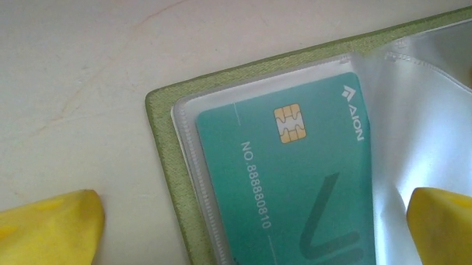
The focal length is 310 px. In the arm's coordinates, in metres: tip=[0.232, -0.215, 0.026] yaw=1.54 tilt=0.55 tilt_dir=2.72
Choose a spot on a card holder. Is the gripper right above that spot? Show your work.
Card holder: at (166, 155)
Spot straight below the gripper: (254, 205)
Gap right in the image ≈ -0.026 m
Gap up in the image ≈ 0.014 m
Image right, in the arm's axes = (cos(yaw), sin(yaw)) = (cos(1.54), sin(1.54)) = (0.031, 1.000)
Image up, in the arm's axes = (-sin(yaw), cos(yaw)) = (-1.000, 0.031)
Move = gap right × image right + gap up × image up = -0.026 × (0.031, 1.000) + 0.014 × (-1.000, 0.031) = (-0.015, -0.026) m
New position = tip + move = (0.232, -0.215) + (-0.015, -0.026) = (0.217, -0.241) m
Distance to move = √((-0.015)² + (-0.026)²) = 0.030 m
Lined up (within 0.02 m)? 0.030 ≥ 0.02, so no
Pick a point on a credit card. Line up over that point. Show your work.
Credit card: at (295, 185)
Spot straight below the gripper: (254, 205)
Gap right in the image ≈ 0.013 m
Gap up in the image ≈ 0.005 m
Image right, in the arm's axes = (cos(yaw), sin(yaw)) = (cos(1.54), sin(1.54)) = (0.031, 1.000)
Image up, in the arm's axes = (-sin(yaw), cos(yaw)) = (-1.000, 0.031)
Move = gap right × image right + gap up × image up = 0.013 × (0.031, 1.000) + 0.005 × (-1.000, 0.031) = (-0.005, 0.013) m
New position = tip + move = (0.232, -0.215) + (-0.005, 0.013) = (0.227, -0.202) m
Distance to move = √((-0.005)² + 0.013²) = 0.014 m
Already lined up (within 0.02 m)? 0.014 < 0.02, so yes
